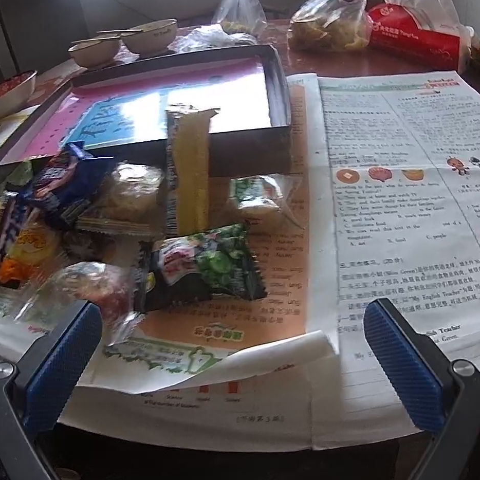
Viewed upside down, would the yellow packet at (x=187, y=125) look lower in the photo than the dark green packet at (x=207, y=264)?
A: no
B: yes
B
Tearing strips off a print of this image starting at its top, which of the yellow packet at (x=187, y=125) or the dark green packet at (x=207, y=264) is torn away first?
A: the dark green packet
B: the yellow packet
B
